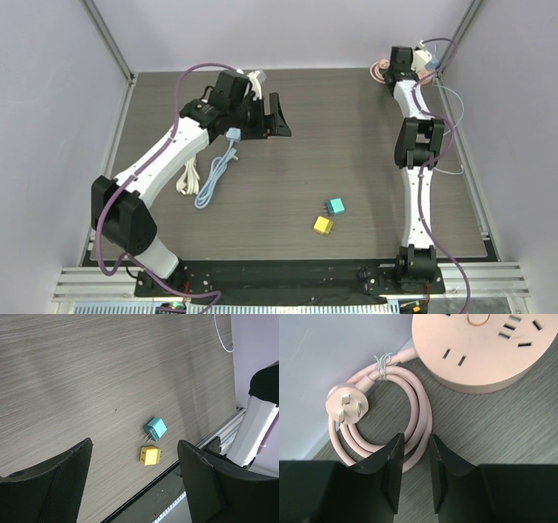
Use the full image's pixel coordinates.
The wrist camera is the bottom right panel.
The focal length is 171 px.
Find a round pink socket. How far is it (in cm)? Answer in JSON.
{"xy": [479, 348], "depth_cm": 11.7}
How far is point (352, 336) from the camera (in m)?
0.137
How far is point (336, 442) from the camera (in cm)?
17.7
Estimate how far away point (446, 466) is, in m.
0.078
